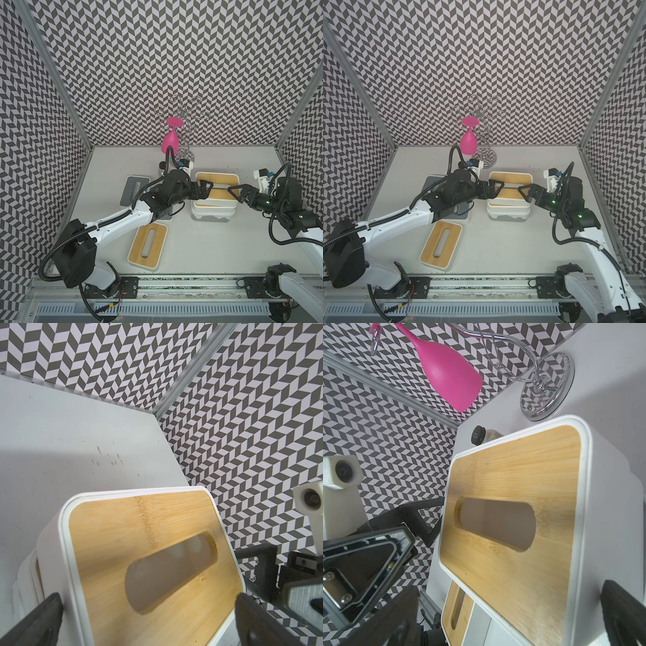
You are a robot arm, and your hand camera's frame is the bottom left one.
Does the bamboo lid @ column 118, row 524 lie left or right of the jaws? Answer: left
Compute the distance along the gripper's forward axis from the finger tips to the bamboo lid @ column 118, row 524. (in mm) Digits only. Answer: 41
